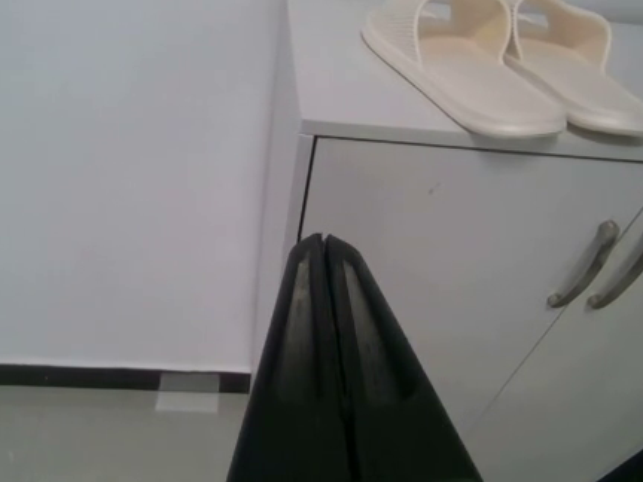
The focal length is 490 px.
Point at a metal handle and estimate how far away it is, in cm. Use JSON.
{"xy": [608, 231], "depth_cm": 36.7}
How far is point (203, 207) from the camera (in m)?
0.699
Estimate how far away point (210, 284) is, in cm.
80.3
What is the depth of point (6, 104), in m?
0.587
